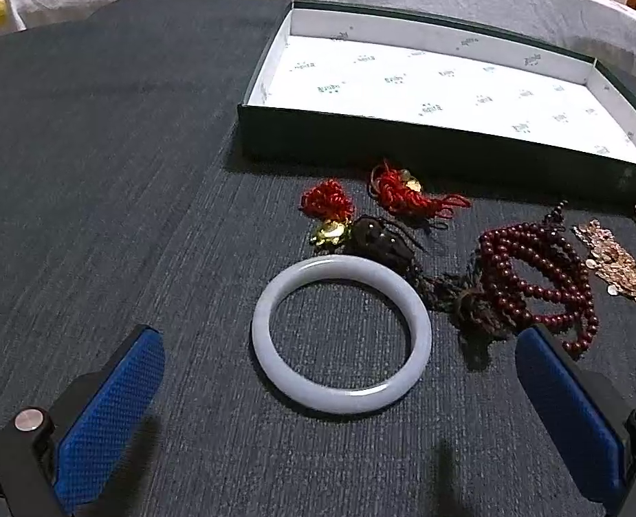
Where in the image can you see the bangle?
(341,335)

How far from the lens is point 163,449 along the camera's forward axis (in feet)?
0.419

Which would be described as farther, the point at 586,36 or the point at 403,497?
the point at 586,36

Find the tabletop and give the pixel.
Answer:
(31, 214)

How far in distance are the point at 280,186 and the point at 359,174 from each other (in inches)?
1.73

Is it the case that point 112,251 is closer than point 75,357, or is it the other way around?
point 75,357

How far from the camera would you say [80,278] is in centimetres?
16.8

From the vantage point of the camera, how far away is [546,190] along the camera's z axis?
229mm

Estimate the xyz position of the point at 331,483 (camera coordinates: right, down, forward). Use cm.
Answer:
(0.3, 7.5, 12.6)

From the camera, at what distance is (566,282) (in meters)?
0.182

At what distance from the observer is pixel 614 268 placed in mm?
195

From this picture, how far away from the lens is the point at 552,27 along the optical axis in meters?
0.509

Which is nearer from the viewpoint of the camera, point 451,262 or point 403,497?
point 403,497

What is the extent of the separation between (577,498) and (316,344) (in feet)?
0.397

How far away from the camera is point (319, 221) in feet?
0.669

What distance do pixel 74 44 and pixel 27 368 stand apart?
350mm

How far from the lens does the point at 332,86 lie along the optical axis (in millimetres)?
294

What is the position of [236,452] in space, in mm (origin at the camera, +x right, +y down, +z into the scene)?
(-28, 65, 131)

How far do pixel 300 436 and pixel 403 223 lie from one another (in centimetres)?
11.7
